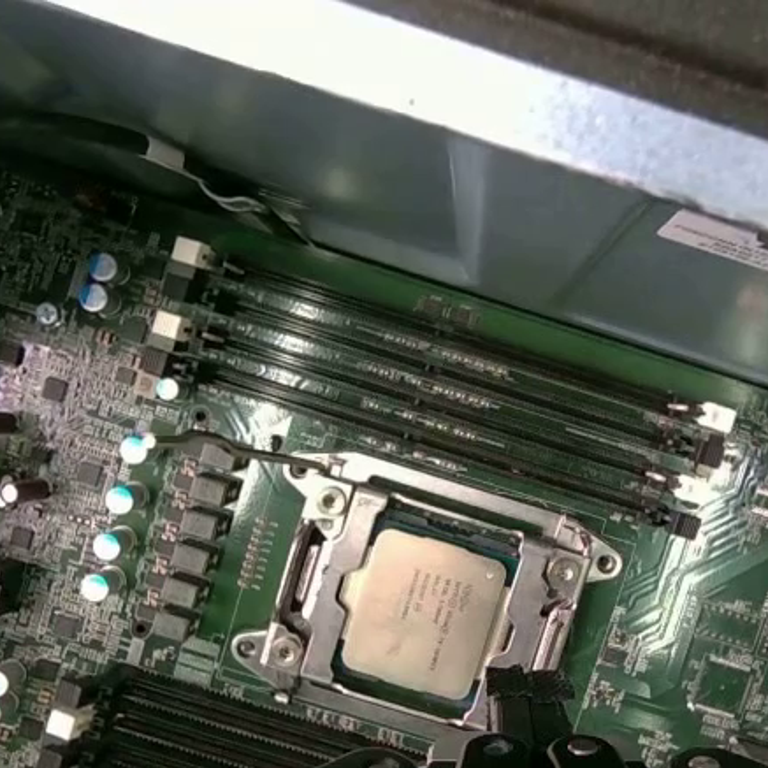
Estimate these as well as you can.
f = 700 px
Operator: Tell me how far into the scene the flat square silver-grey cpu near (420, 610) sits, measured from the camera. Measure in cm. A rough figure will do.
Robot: The flat square silver-grey cpu near (420, 610) sits about 20 centimetres away.
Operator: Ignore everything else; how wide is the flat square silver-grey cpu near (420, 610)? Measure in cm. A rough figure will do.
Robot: 4 centimetres wide.
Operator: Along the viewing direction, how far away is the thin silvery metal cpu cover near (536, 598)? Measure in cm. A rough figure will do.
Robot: Roughly 20 centimetres.
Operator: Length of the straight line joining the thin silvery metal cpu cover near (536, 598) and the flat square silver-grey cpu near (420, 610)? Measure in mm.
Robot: Looks like 33 millimetres.
